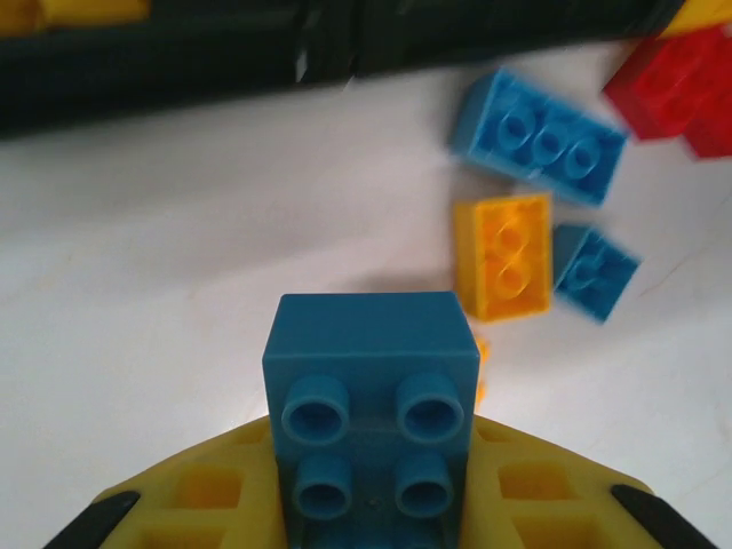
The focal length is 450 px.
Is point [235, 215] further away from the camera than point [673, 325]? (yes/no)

no

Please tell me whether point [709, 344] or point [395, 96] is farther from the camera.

point [709, 344]

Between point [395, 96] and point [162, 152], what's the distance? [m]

0.088 meters

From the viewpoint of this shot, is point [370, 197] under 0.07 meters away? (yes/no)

no

